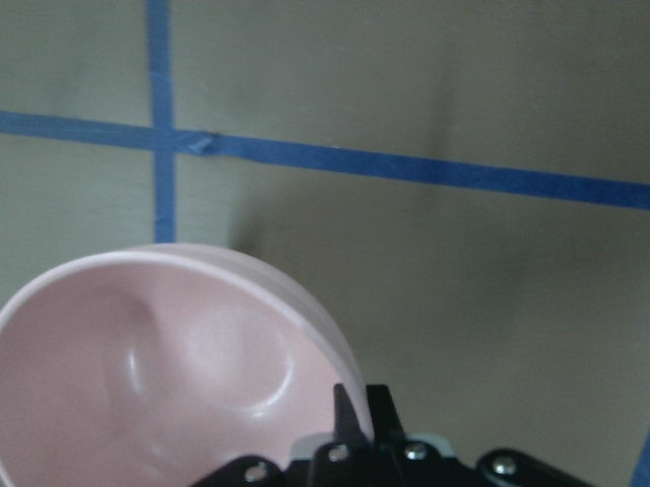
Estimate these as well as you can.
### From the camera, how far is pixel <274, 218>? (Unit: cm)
20.8 centimeters.

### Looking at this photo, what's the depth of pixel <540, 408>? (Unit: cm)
21.8 centimeters.

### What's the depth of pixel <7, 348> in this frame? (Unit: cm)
13.6 centimeters.

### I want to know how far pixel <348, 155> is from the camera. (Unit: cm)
19.5 centimeters.

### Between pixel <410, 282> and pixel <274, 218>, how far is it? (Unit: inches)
2.6 inches.

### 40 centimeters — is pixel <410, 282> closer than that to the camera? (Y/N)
Y.

